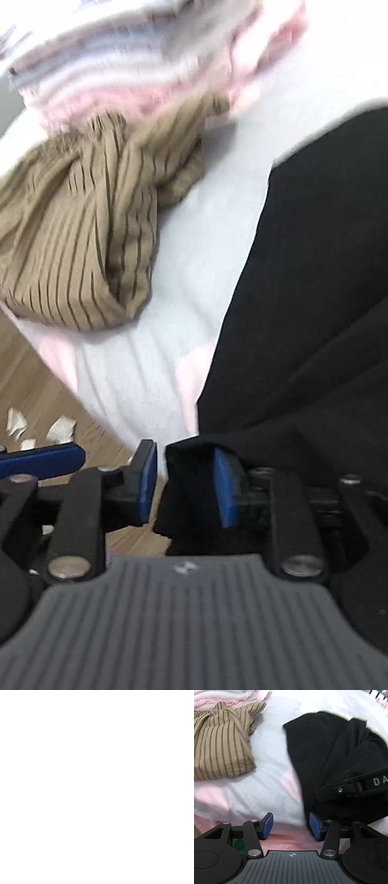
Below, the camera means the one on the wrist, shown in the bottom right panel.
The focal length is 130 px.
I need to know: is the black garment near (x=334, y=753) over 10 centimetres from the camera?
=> Yep.
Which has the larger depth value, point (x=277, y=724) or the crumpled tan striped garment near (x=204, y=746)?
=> Point (x=277, y=724).
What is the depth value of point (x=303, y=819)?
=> Around 20.2 centimetres.
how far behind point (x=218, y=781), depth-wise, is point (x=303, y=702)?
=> Around 23.2 centimetres.
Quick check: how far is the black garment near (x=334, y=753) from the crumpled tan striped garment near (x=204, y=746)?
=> Around 24.9 centimetres.
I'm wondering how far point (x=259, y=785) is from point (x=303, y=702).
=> Around 40.8 centimetres.
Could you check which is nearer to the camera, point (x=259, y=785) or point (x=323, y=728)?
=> Point (x=259, y=785).
